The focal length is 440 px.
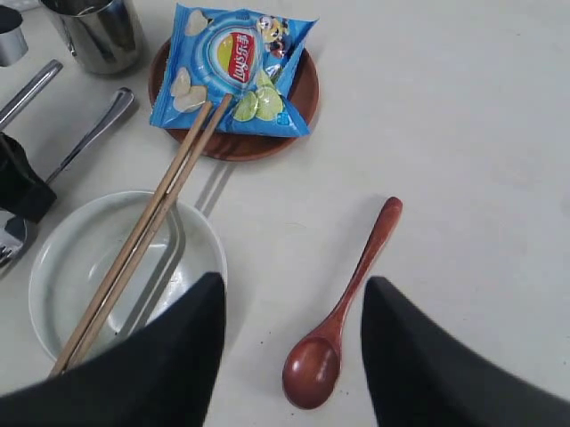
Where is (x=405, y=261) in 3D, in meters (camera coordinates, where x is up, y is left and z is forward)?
(-0.054, -0.100, 0.363)

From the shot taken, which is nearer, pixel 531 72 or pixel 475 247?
pixel 475 247

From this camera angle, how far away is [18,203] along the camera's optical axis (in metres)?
0.303

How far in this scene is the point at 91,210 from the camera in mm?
312

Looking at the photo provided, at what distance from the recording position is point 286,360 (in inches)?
12.82

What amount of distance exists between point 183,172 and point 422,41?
280 millimetres

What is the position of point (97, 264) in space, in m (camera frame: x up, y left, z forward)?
(-0.052, 0.142, 0.335)

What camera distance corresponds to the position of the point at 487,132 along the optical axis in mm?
408

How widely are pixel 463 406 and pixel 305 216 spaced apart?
1.022ft

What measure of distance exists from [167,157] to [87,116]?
0.270ft

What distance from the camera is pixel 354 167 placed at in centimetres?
38.9

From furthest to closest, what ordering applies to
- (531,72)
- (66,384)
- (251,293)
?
(531,72), (251,293), (66,384)

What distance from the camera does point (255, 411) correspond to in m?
0.321

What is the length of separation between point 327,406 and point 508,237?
205 mm

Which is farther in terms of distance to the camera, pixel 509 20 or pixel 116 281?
pixel 509 20

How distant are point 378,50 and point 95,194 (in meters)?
0.294

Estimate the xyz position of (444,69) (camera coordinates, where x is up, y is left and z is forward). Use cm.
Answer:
(12.3, -15.6, 43.0)

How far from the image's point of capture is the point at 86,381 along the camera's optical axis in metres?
0.065

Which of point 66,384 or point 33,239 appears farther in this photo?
point 33,239

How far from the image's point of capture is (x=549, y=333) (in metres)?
0.350

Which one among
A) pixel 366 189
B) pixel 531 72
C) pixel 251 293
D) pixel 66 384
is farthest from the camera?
pixel 531 72

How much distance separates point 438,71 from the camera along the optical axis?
428mm

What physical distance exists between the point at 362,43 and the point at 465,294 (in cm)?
25.3
